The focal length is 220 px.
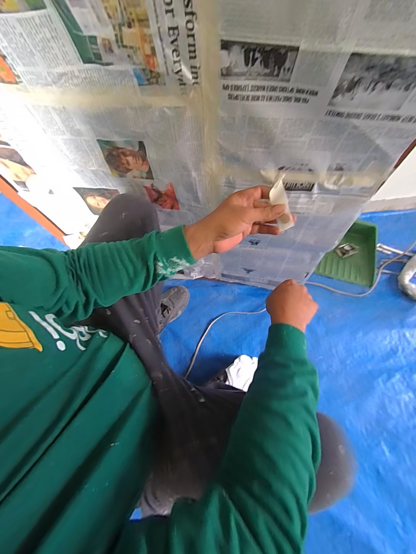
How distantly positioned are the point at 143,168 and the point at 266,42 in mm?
280

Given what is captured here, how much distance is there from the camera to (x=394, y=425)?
689mm

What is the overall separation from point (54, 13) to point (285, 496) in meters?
0.59

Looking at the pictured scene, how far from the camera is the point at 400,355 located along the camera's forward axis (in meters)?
0.77

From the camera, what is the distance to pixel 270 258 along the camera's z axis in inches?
27.41

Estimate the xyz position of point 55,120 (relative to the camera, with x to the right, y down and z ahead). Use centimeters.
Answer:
(-26.1, -26.6, 38.9)

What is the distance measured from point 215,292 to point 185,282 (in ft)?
0.46

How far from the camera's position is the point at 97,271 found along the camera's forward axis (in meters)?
0.36

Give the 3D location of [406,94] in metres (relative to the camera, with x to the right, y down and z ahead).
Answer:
(0.252, -0.231, 0.282)

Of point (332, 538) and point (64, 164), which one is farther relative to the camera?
point (332, 538)

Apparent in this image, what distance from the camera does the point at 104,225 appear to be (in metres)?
0.46

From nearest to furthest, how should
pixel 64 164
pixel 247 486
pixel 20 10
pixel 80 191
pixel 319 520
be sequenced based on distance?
pixel 247 486
pixel 20 10
pixel 64 164
pixel 80 191
pixel 319 520

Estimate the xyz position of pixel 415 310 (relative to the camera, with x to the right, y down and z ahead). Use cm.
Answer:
(80.0, 13.1, 82.8)

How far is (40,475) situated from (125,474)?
11.6 centimetres

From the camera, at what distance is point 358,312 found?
848 mm

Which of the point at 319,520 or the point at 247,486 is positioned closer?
the point at 247,486

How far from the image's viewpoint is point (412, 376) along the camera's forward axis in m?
0.74

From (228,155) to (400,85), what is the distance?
239mm

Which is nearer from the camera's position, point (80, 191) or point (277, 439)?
point (277, 439)

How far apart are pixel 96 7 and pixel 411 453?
1.22m

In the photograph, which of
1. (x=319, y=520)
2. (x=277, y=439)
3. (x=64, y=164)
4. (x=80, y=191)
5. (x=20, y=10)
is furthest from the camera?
(x=319, y=520)

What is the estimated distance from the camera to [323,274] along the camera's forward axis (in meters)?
0.91

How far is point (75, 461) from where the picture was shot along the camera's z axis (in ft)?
0.63
